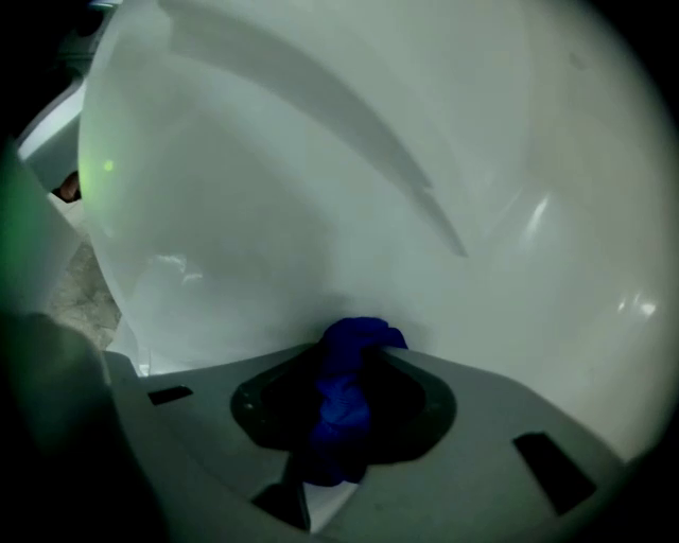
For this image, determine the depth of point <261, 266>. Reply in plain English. The distance between the lens and point <261, 266> is 3.1 inches.
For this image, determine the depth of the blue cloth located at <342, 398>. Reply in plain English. The distance between the lens and the blue cloth located at <342, 398> is 3.0 inches.
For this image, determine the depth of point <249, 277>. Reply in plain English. The distance between the lens and point <249, 277> is 3.0 inches.
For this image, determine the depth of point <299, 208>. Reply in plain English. The distance between the lens and point <299, 208> is 3.1 inches.
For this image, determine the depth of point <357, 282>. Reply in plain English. The distance between the lens and point <357, 282> is 3.7 inches.
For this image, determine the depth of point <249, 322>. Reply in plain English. The distance between the lens and point <249, 322> is 3.2 inches.
